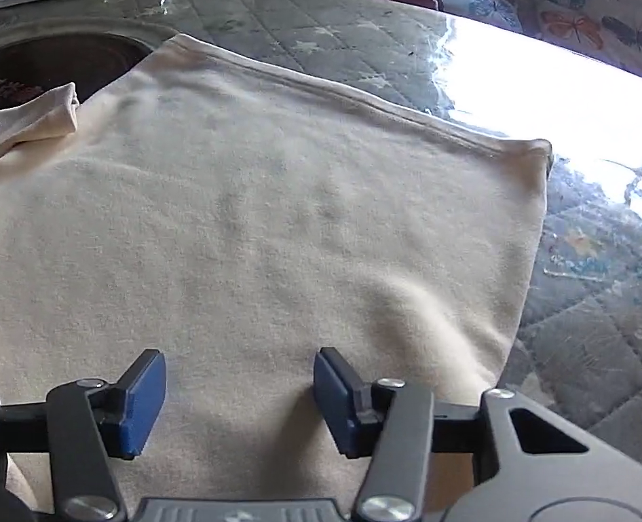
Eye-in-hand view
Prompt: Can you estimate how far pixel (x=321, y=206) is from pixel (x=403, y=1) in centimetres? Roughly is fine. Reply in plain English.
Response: Around 128 cm, point to point.

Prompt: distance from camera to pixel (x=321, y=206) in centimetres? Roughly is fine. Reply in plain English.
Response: Roughly 25 cm from the viewpoint.

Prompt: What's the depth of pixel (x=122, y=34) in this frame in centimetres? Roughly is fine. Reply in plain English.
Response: 40 cm or so.

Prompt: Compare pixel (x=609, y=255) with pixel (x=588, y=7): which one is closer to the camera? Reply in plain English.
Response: Pixel (x=609, y=255), by the look of it.

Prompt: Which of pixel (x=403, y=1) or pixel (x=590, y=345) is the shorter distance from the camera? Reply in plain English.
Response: Pixel (x=590, y=345) is nearer the lens.

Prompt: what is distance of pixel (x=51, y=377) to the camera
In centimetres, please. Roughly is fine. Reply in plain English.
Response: The depth is 16 cm.

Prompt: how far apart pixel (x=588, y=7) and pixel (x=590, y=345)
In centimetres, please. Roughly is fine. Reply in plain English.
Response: It comes to 167 cm.

